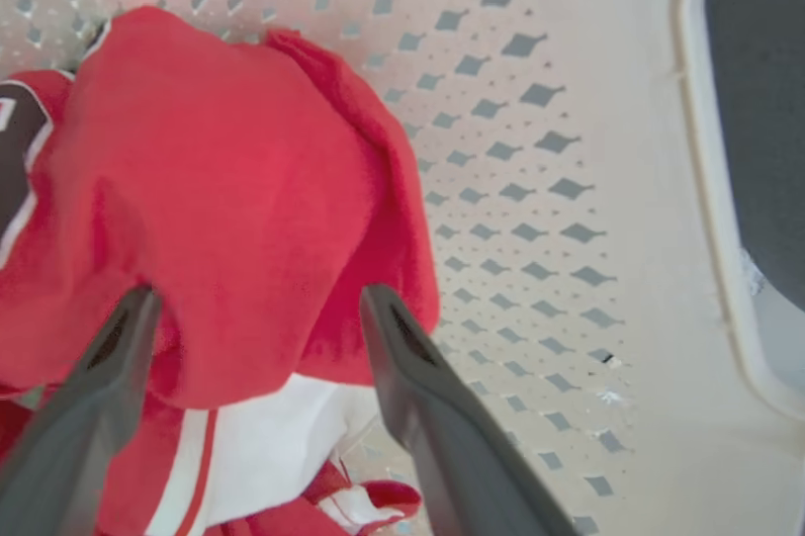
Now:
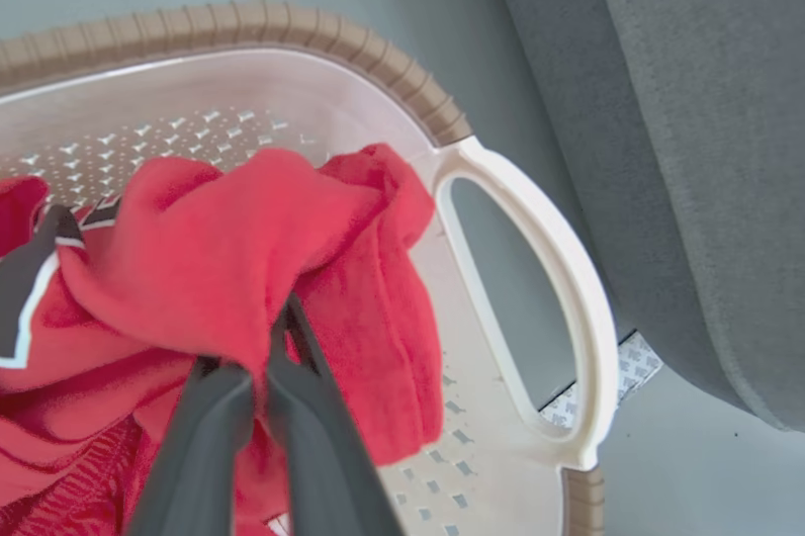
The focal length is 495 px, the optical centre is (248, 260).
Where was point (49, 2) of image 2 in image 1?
out of view
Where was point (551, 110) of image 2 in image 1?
out of view
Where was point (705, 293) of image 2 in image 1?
out of view
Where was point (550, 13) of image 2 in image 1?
out of view
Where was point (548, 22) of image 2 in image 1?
out of view
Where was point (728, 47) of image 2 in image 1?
out of view
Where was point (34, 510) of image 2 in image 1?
out of view
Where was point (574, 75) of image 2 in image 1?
out of view
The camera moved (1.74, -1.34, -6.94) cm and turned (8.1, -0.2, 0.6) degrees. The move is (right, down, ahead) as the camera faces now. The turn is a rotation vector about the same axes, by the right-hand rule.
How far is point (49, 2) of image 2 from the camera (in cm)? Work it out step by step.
Match in image 1: out of view, so can't triangulate
Depth by eye ≈ 25.6 cm
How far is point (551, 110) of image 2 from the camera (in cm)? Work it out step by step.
Match in image 1: out of view, so can't triangulate
Depth by eye ≈ 27.7 cm
